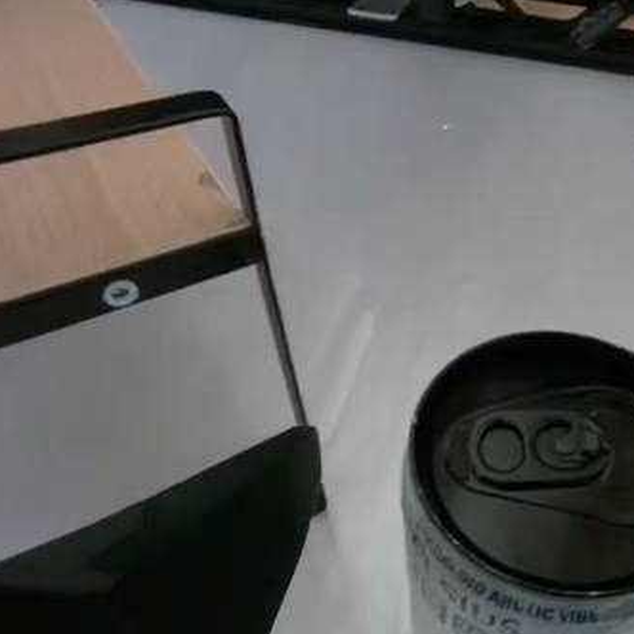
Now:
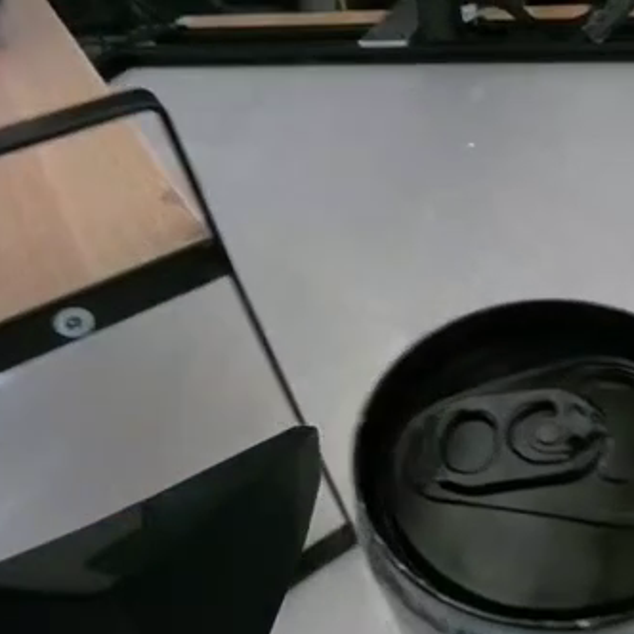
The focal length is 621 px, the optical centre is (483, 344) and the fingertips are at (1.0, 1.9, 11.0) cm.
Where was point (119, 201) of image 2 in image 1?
[157, 177]
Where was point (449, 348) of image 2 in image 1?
[480, 365]
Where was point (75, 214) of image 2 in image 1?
[114, 185]
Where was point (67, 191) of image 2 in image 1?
[103, 159]
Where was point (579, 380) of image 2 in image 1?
[588, 405]
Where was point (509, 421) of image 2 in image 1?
[533, 433]
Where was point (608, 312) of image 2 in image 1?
[611, 349]
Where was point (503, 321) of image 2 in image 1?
[525, 347]
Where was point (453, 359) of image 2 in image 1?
[483, 374]
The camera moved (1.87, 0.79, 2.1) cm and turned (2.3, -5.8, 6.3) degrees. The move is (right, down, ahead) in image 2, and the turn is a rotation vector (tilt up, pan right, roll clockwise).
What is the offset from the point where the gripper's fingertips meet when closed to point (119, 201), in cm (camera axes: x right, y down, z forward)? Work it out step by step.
Same point in image 1: (157, 177)
Lens distortion: small
With the camera's turn undone = (157, 177) rotated by (-2.3, 5.8, -6.3) degrees = (222, 242)
Shift in x = 222 - 119 = 103 px
Pixels from centre = 222 - 483 = -261 px
Depth = (focal length * move right - pixels from centre * move ahead) / shift = (621 * 1.87 - (-261) * 2.1) / 103 = (1161.27 - (-548.1)) / 103 = 1709.37 / 103 = 16.6 cm
Right of the camera = (x - centre x) * depth / focal length = (119 - 483) * 16.6 / 621 = -9.7 cm
Down from the camera = (y - centre y) * depth / focal length = (201 - 344) * 16.6 / 621 = -3.8 cm
Offset = (right, down, depth) - fingertips = (-9.7, -3.8, 16.6) - (1.0, 1.9, 11.0) = (-10.7, -5.7, 5.6) cm
Between the fingers? no
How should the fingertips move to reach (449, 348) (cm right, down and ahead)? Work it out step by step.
Same point in image 1: (480, 365)
Lens distortion: small
With the camera's turn undone = (480, 365) rotated by (-2.3, 5.8, -6.3) degrees = (547, 387)
Shift in x = 547 - 449 = 98 px
Pixels from centre = 547 - 483 = 64 px
Depth = (focal length * move right - pixels from centre * move ahead) / shift = (621 * 1.87 - 64 * 2.1) / 98 = (1161.27 - 134.4) / 98 = 1026.87 / 98 = 10.5 cm
Right of the camera = (x - centre x) * depth / focal length = (449 - 483) * 10.5 / 621 = -0.6 cm
Down from the camera = (y - centre y) * depth / focal length = (348 - 344) * 10.5 / 621 = 0.1 cm
Offset = (right, down, depth) - fingertips = (-0.6, 0.1, 10.5) - (1.0, 1.9, 11.0) = (-1.6, -1.8, -0.5) cm
Between the fingers? no
